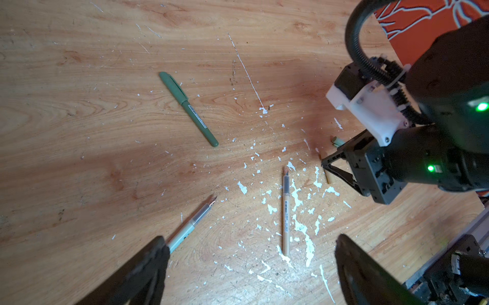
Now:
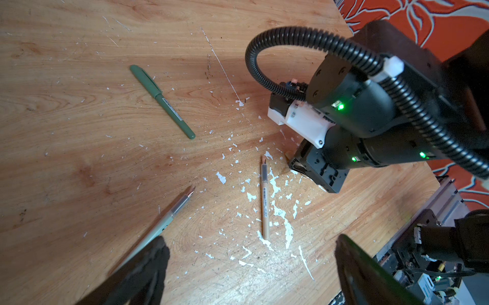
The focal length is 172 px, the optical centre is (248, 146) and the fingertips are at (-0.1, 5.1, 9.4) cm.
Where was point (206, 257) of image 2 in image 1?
[225, 269]
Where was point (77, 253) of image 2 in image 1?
[106, 254]
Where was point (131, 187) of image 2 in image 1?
[156, 193]
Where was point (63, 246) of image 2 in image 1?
[94, 247]
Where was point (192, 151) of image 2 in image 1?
[215, 159]
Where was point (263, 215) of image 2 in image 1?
[283, 229]
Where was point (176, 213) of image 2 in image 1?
[197, 222]
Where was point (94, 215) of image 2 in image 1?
[122, 218]
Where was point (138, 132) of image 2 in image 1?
[165, 139]
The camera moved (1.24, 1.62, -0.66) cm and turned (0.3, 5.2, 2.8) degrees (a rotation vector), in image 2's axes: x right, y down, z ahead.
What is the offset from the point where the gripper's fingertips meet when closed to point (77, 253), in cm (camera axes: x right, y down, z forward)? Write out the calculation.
Match in image 1: (106, 254)
Lens distortion: small
With the camera's turn undone = (106, 254) rotated by (-0.3, -5.2, -2.8) degrees = (83, 272)
Shift in y = 272 - 253 = 19 px
Pixels from centre = 272 - 146 = 126 px
Depth = (focal length * move down - pixels from centre * move ahead) / shift = (172 * 1.62 - 126 * (-0.66)) / 19 = (278.64 - (-83.16)) / 19 = 361.8 / 19 = 19.0 cm
Right of the camera: about -18.9 cm
Down from the camera: about 11.1 cm
Offset = (right, down, depth) - fingertips = (-18.9, 11.1, 19.0) - (-0.1, 5.1, 9.4) = (-18.8, 6.0, 9.6) cm
Is that point where the fingertips would close? no
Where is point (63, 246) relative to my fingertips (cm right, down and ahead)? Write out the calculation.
Match in image 1: (94, 247)
Lens distortion: small
With the camera's turn undone = (94, 247) rotated by (-0.3, -5.2, -2.8) degrees = (69, 266)
Shift in y = 266 - 246 = 20 px
Pixels from centre = 266 - 146 = 120 px
Depth = (focal length * move down - pixels from centre * move ahead) / shift = (172 * 1.62 - 120 * (-0.66)) / 20 = (278.64 - (-79.2)) / 20 = 357.84 / 20 = 17.9 cm
Right of the camera: about -19.4 cm
Down from the camera: about 9.8 cm
Offset = (right, down, depth) - fingertips = (-19.4, 9.8, 17.9) - (-0.1, 5.1, 9.4) = (-19.3, 4.7, 8.5) cm
Is that point where the fingertips would close? no
